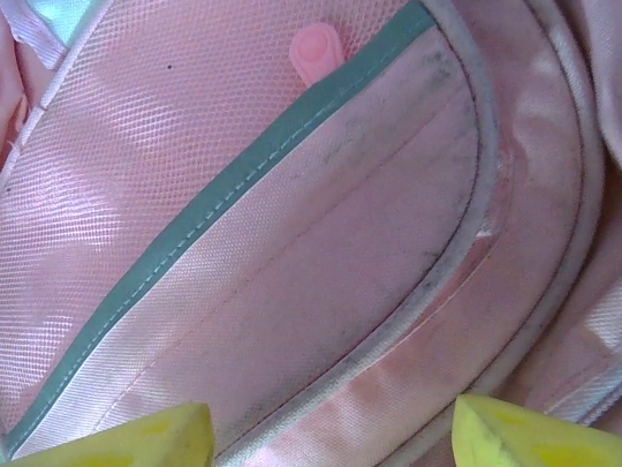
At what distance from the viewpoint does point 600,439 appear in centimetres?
6.8

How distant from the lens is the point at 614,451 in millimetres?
65

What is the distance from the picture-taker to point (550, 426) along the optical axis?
0.07m

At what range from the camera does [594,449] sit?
0.07 meters

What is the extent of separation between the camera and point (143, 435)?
0.08 m

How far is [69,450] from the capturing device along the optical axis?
72 mm

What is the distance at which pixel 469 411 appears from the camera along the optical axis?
0.08m

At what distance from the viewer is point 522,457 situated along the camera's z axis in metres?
0.06

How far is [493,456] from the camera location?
0.232 ft
